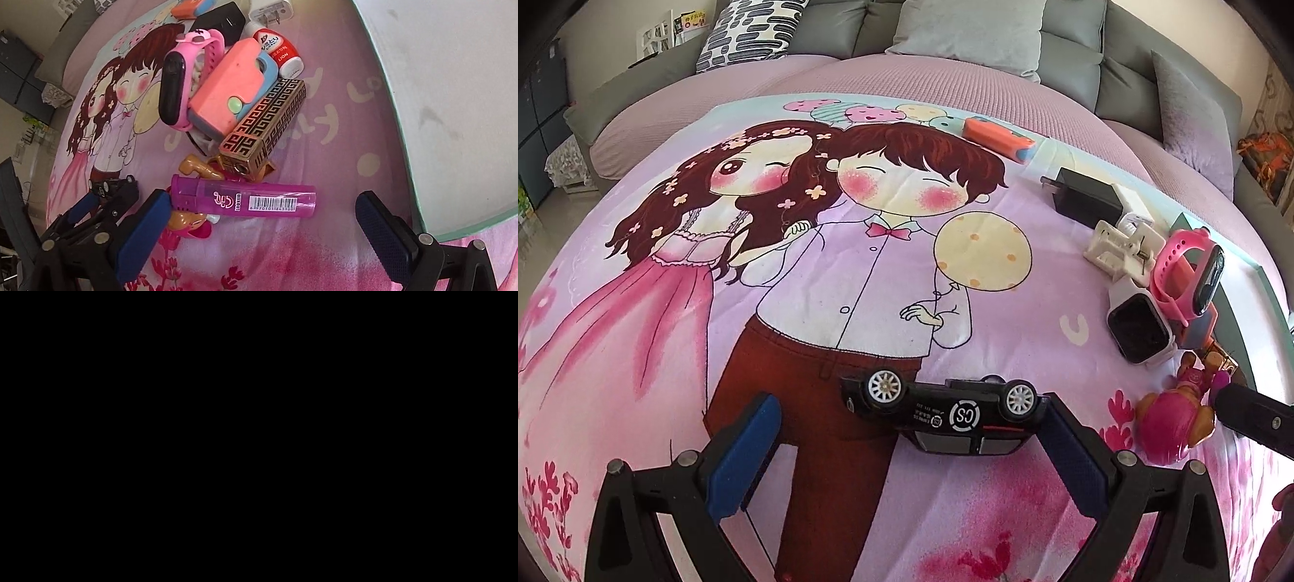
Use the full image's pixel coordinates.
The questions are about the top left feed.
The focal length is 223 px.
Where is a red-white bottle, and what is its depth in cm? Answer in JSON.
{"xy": [279, 48], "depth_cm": 16.2}
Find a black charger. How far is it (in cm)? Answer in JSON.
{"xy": [221, 21], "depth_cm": 19.1}
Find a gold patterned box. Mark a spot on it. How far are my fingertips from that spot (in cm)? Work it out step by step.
Where the fingertips would meet: pixel (263, 187), depth ~ 12.9 cm
Gold patterned box: pixel (263, 130), depth ~ 11.9 cm
Ahead = object depth - fingertip depth = 11.9 - 12.9 = -1.0 cm
Right of the fingertips ~ 0.0 cm
Down from the fingertips ~ -3.4 cm
Straight-line distance = sqrt(ahead**2 + right**2 + down**2) = sqrt((-1.0)**2 + 0.0**2 + (-3.4)**2) = 3.5 cm
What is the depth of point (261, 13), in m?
0.193
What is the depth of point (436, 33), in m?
0.122
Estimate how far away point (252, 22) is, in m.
0.192
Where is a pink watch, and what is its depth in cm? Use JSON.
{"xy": [178, 85], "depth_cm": 11.4}
